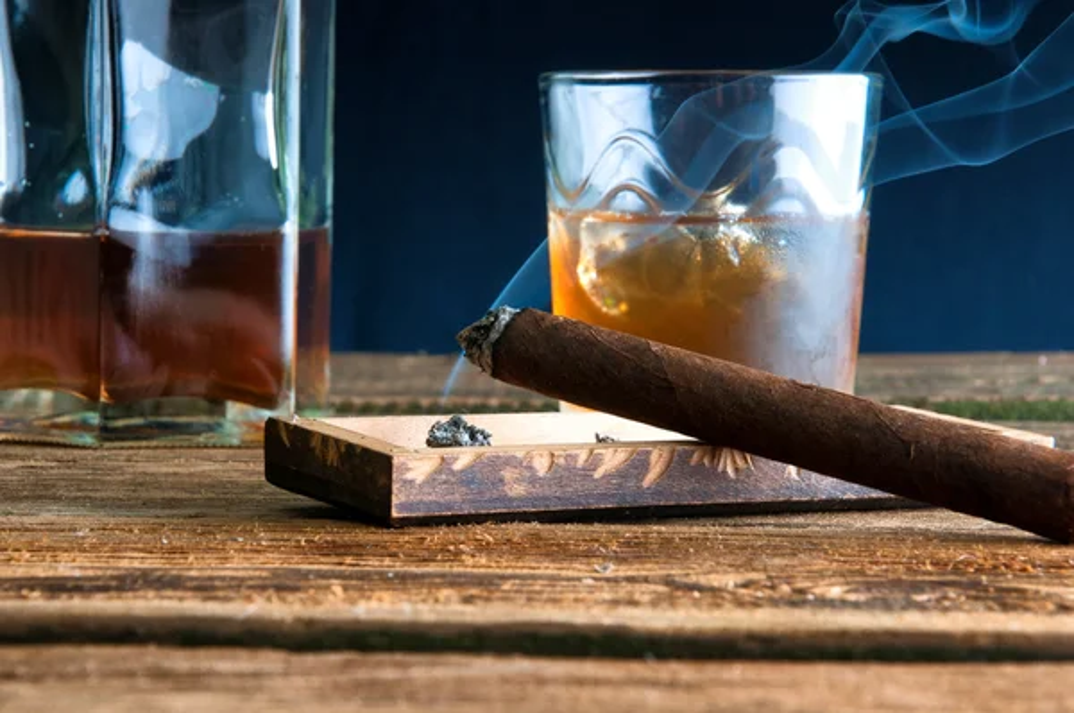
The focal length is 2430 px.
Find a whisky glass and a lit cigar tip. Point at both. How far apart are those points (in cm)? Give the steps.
Whisky glass: at (713, 212), depth ≈ 59.7 cm
Lit cigar tip: at (485, 335), depth ≈ 53.5 cm
Difference across the image ≈ 6.3 cm
Depth difference = 59.7 - 53.5 = 6.2 cm
Distance = √(difference across the image² + depth difference²) = √(6.3² + 6.2²) = 8.8 cm
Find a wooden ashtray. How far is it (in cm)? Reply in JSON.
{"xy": [539, 472], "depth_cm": 52.5}
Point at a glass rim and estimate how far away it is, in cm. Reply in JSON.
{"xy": [695, 74], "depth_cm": 59.3}
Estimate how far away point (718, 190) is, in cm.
60.1
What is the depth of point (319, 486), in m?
0.534
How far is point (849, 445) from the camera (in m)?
0.522
